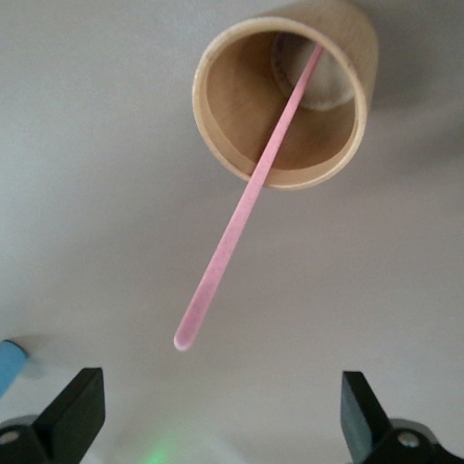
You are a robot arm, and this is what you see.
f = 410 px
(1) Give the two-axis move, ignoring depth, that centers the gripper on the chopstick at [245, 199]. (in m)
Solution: Right by 0.008 m, then up by 0.071 m
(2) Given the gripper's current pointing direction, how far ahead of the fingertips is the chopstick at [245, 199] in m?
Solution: Approximately 0.043 m
